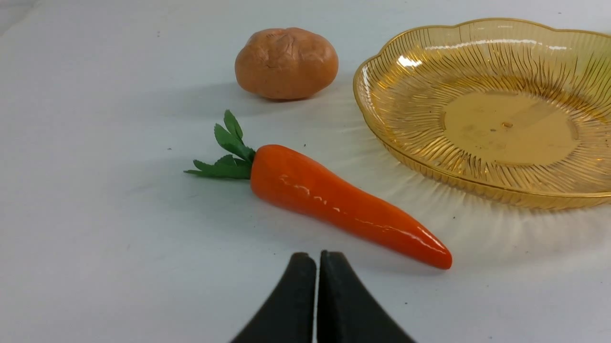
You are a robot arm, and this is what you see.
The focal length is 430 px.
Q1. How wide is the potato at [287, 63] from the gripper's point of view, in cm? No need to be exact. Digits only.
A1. 6

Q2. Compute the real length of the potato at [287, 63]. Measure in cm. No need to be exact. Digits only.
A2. 9

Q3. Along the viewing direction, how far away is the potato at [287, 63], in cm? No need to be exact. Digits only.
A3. 37

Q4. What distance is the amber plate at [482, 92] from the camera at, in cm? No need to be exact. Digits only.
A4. 39

